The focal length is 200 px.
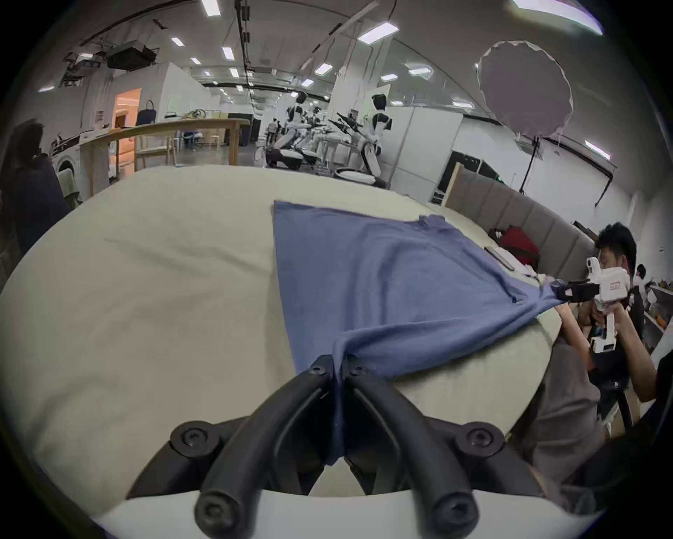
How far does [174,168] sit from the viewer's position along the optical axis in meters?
0.66

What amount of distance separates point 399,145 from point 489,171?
2252 mm

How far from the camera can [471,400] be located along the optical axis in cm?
15.5

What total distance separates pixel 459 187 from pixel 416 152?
2105mm

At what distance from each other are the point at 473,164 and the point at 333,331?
4820 millimetres

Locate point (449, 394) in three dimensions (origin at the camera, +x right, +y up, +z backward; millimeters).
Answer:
(119, -131, -161)

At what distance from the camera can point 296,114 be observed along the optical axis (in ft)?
8.93

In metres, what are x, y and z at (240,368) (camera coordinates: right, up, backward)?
(-0.080, -0.082, -0.140)

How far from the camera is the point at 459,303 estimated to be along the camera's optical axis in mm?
257

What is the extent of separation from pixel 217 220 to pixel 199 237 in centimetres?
7.3

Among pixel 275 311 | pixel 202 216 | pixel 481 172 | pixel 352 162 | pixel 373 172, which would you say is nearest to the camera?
pixel 275 311

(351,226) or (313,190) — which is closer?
(351,226)

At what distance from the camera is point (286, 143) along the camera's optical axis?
123.20 inches

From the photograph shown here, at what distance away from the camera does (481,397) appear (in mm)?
159

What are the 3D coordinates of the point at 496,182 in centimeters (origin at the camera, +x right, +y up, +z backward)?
(101.3, 55.5, -91.1)

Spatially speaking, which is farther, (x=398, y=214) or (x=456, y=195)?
(x=456, y=195)

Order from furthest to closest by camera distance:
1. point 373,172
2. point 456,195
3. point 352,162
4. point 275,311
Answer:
point 352,162 → point 373,172 → point 456,195 → point 275,311

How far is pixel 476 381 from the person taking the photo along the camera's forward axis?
0.18 meters

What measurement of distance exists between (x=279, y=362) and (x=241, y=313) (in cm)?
6.8

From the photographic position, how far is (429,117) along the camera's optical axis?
236.6 cm

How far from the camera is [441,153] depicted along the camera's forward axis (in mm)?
2378

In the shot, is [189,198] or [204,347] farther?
[189,198]

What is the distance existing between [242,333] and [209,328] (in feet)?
0.11
